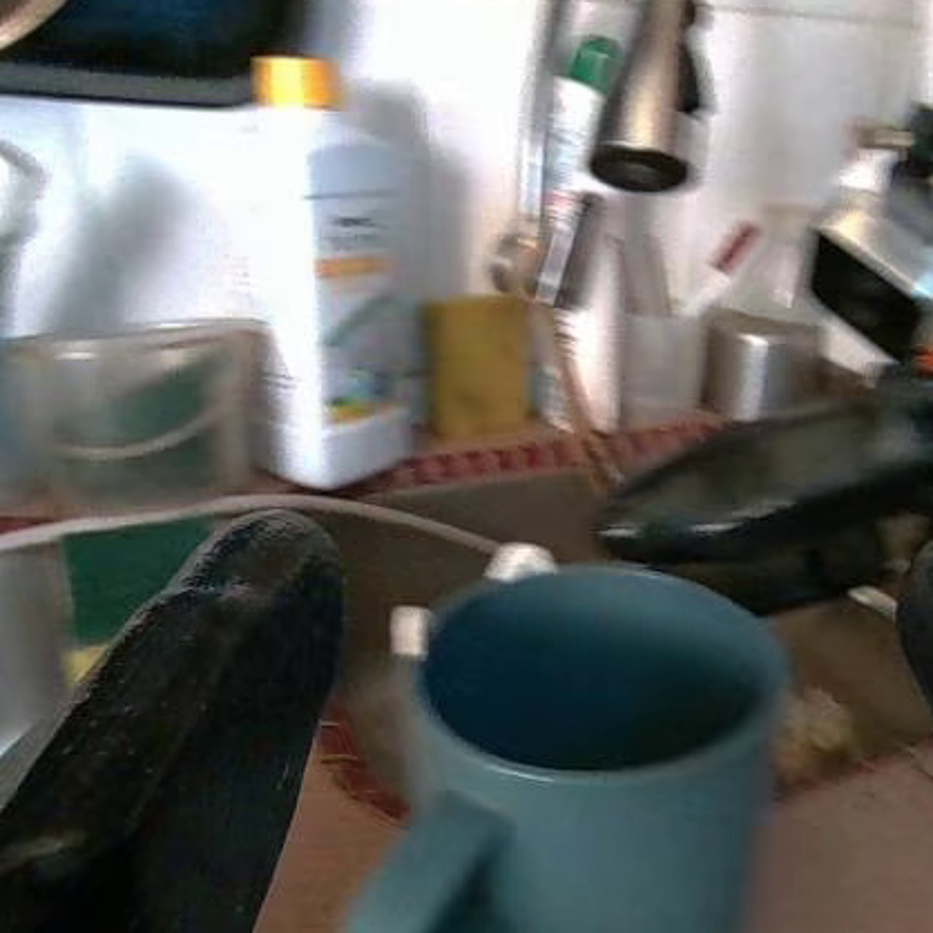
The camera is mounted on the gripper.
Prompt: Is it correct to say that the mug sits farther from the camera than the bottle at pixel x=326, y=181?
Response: no

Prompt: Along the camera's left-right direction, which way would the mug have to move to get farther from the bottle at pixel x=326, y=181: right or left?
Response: right

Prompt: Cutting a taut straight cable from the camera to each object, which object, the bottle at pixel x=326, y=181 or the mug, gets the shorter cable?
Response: the mug

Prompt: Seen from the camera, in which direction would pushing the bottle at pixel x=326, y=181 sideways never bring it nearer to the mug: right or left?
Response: left

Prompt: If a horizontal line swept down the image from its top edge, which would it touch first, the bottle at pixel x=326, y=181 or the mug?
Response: the bottle

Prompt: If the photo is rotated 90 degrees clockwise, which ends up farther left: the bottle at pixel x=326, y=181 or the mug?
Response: the mug

